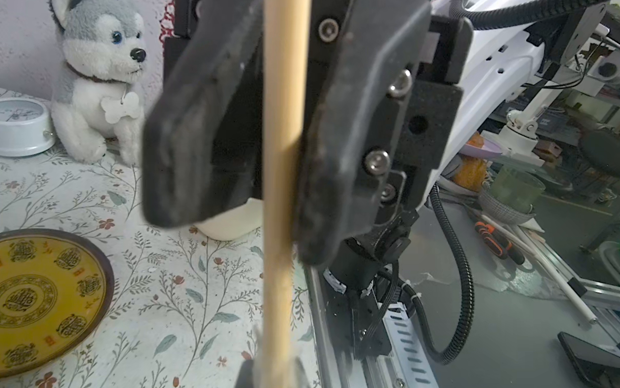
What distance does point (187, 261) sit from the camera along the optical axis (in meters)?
0.407

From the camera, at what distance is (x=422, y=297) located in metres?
0.515

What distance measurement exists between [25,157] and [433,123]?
0.535 metres

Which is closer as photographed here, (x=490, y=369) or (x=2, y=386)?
(x=2, y=386)

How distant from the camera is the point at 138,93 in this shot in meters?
0.489

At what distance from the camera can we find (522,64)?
0.292m

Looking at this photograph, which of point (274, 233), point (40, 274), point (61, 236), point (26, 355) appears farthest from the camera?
point (61, 236)

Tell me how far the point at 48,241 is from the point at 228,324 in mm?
210

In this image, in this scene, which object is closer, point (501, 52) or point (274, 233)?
point (274, 233)

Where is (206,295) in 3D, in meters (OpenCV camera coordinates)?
(-0.116, 0.105, 0.379)

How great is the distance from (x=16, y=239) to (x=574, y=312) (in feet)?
2.683

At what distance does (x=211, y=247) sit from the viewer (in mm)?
438

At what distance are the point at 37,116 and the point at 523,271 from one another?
0.835 metres

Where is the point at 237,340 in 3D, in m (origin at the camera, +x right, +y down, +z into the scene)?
(-0.075, 0.138, 0.351)

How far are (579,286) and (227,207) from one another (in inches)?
31.37

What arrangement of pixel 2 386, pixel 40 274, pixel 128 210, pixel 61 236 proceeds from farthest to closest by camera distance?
pixel 128 210, pixel 61 236, pixel 40 274, pixel 2 386

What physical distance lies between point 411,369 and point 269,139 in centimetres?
41.3

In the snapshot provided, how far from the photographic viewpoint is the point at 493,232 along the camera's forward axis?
0.732 meters

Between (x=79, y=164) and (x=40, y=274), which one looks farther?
(x=79, y=164)

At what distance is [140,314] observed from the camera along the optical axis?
33.2cm

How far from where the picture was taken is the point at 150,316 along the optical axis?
0.333m

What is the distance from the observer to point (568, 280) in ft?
2.261

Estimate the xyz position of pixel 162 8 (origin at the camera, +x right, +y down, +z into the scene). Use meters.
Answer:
(-0.248, -0.290, 0.545)
